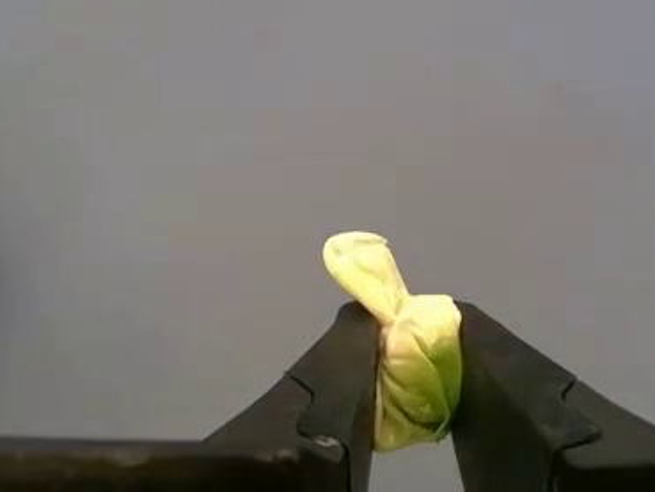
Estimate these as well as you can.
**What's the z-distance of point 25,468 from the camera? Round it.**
0.04m

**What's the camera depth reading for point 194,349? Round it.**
0.21m

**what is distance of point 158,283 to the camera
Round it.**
0.22m

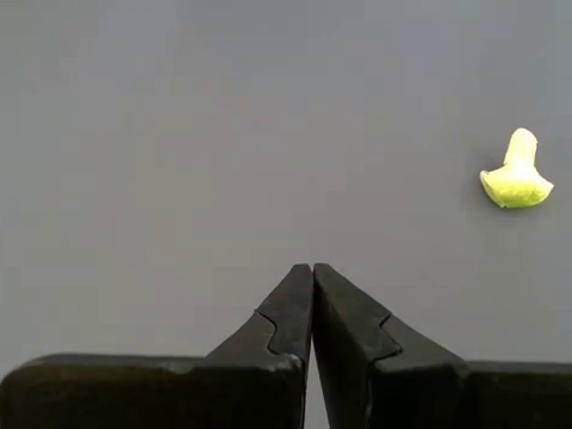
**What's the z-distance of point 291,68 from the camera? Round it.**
0.25m

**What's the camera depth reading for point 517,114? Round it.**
0.23m

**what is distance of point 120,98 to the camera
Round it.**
0.25m

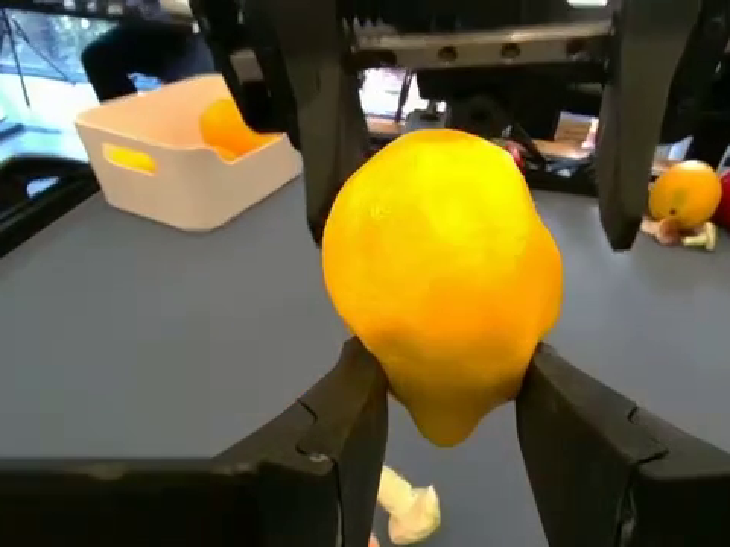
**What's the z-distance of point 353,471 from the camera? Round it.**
0.06m

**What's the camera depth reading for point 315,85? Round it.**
0.14m

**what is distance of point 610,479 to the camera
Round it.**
0.06m

